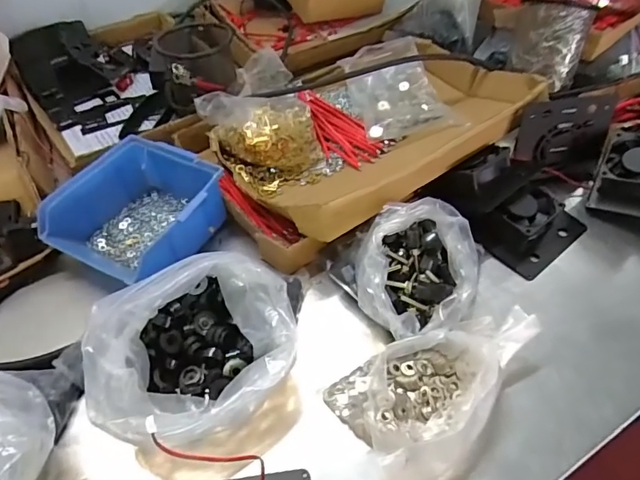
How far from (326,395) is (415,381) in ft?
0.222

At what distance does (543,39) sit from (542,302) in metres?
0.342

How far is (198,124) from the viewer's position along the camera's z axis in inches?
21.13

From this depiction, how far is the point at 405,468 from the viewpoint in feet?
0.979

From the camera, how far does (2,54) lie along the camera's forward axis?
1.908ft

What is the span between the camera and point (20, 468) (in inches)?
11.09

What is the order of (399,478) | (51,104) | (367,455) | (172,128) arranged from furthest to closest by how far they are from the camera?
1. (51,104)
2. (172,128)
3. (367,455)
4. (399,478)

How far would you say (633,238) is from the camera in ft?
1.505

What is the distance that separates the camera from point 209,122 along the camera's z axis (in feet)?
1.718

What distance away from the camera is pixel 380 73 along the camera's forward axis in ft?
1.992

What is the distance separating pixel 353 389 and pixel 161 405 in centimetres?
13.8

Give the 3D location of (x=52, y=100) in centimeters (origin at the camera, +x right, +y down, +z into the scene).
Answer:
(-35.5, -18.5, 62.3)

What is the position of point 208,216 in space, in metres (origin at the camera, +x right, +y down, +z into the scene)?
(-0.107, -0.023, 0.452)

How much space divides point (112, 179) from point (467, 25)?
50.8 centimetres

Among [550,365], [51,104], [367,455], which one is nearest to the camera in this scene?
[367,455]

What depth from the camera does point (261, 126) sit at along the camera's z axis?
1.587 ft

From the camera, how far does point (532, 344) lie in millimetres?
375

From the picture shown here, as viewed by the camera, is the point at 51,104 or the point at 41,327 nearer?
the point at 41,327

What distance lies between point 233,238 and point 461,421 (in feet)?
0.906

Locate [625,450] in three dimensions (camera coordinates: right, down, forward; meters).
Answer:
(0.488, 0.336, 0.750)

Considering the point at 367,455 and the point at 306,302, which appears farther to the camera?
the point at 306,302

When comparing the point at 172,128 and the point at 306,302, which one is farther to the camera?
the point at 172,128

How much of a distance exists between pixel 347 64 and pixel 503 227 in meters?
0.287
